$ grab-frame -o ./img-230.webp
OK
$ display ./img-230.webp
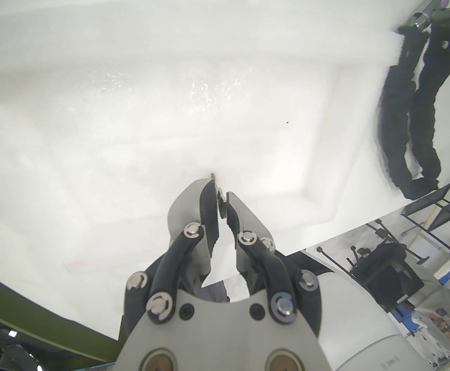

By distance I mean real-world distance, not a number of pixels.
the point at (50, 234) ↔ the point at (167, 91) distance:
168 mm.
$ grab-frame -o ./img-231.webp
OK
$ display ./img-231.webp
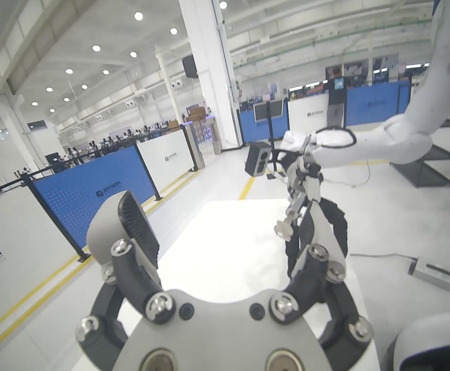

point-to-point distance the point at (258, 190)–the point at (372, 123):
3226 mm.
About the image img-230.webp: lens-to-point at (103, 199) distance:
136 mm.
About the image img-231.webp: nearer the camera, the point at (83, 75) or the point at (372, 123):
The point at (372, 123).
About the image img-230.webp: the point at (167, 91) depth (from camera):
109 mm.
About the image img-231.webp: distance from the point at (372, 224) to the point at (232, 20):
5223 mm.
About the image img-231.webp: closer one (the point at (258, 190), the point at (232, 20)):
The point at (258, 190).
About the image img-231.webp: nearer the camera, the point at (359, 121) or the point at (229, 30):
The point at (359, 121).
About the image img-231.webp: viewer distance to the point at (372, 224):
1405 mm.
